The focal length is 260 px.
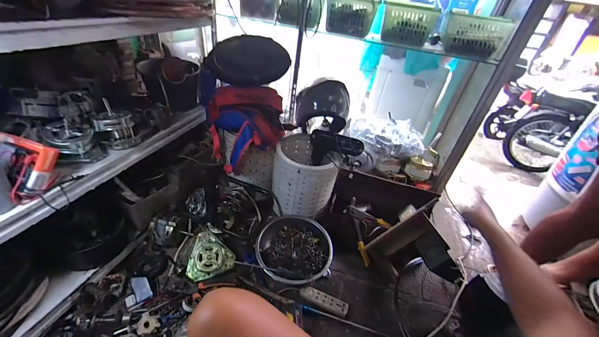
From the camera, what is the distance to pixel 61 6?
23.75 inches

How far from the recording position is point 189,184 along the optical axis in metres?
1.141

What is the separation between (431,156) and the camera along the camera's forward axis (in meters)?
1.309

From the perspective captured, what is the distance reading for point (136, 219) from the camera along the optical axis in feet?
3.149

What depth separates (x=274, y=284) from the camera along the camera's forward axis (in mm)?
957

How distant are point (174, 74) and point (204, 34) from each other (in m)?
0.700

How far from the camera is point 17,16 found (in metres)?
0.543

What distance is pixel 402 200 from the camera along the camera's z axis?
3.826 ft

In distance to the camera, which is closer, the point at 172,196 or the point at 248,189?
the point at 172,196

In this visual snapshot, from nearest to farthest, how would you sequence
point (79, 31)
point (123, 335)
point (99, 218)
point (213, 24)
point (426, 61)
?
point (79, 31)
point (123, 335)
point (99, 218)
point (213, 24)
point (426, 61)

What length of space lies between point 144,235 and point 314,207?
705 millimetres

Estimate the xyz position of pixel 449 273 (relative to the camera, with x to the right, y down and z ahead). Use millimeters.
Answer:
(501, 351, 856)

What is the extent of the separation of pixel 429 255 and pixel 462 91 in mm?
830

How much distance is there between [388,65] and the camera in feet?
5.058

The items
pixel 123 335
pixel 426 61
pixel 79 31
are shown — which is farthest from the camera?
pixel 426 61

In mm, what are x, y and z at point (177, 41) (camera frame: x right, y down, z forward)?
(-641, -668, 1351)

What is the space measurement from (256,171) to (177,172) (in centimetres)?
33.4

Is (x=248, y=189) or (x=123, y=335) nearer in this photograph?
(x=123, y=335)

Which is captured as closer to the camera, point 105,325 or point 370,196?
point 105,325

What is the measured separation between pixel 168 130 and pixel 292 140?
0.527 meters

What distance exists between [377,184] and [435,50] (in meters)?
0.631

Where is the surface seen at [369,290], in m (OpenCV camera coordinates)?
(0.263, 0.463, 0.972)

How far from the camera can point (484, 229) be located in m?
0.528
